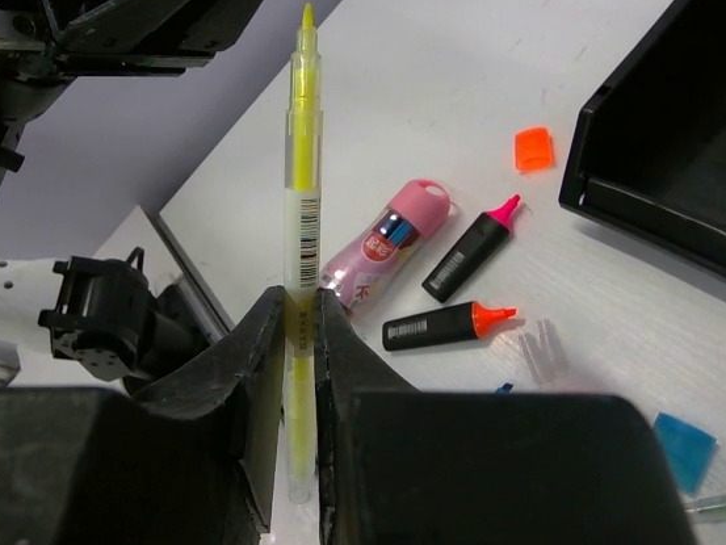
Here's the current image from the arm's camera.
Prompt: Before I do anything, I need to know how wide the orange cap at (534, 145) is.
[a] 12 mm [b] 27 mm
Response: b

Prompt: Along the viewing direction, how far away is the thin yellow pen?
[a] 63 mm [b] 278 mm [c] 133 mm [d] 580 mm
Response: c

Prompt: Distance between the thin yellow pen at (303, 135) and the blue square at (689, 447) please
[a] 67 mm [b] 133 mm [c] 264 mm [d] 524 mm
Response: c

